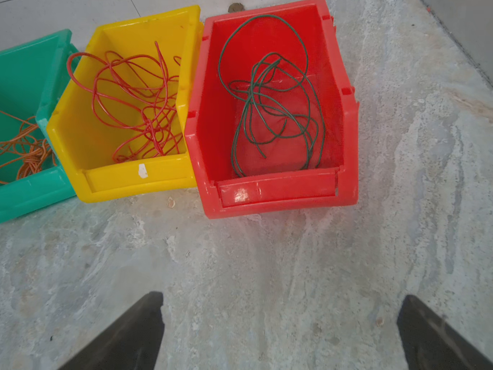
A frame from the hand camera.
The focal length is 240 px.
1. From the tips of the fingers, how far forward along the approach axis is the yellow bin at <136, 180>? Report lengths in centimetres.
12.6 centimetres or so.
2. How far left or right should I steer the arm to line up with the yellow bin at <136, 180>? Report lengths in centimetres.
Something like 12.8 centimetres left.
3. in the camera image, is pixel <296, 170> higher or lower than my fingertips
Pixel <296, 170> is higher in the camera image.
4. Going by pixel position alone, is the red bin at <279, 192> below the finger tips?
No.
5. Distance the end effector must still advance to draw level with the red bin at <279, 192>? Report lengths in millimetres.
100 millimetres from the fingertips.
